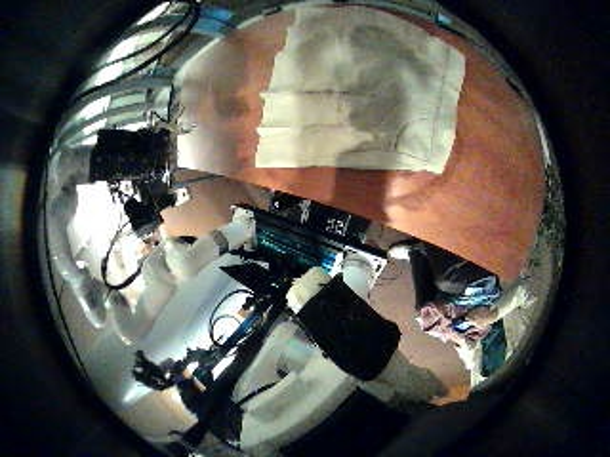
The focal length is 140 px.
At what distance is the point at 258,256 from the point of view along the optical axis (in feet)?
1.990

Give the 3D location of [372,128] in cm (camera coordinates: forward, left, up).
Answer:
(19.8, -12.2, 16.4)

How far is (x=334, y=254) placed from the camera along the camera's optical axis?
427 mm

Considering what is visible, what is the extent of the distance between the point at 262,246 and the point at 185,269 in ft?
0.983

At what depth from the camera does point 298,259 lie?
51.0cm

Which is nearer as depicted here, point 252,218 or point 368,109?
point 368,109

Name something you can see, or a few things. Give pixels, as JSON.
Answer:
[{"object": "garment", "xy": [363, 96]}]

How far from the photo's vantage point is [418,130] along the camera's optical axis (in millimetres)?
166

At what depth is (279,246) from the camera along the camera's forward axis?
0.528 m

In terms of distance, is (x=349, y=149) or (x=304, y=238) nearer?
(x=349, y=149)

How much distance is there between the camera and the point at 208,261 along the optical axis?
405mm

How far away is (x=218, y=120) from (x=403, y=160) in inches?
21.49

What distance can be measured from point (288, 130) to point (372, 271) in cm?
42.3

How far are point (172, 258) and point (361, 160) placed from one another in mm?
540

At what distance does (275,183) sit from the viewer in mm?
370

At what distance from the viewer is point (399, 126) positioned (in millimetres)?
178

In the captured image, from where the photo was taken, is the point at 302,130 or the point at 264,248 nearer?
the point at 302,130

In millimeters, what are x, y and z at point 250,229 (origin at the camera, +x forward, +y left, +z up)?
(546, 195, -18)
